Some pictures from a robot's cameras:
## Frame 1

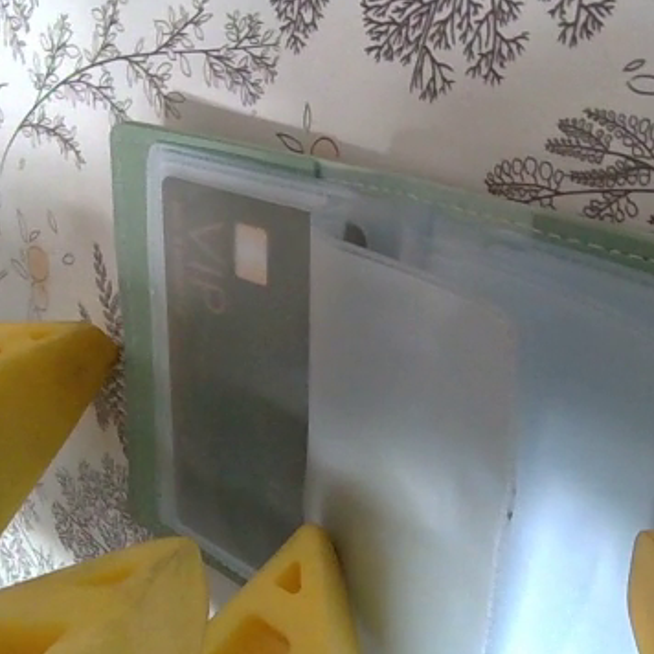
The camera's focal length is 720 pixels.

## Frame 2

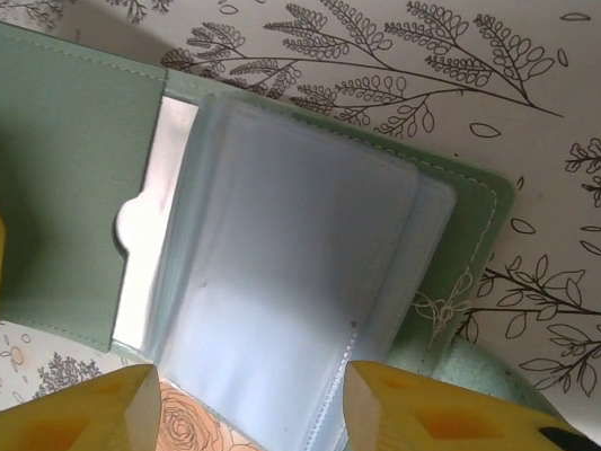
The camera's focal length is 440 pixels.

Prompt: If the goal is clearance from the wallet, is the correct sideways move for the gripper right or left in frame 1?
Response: left

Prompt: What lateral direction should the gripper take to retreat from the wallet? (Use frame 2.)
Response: right

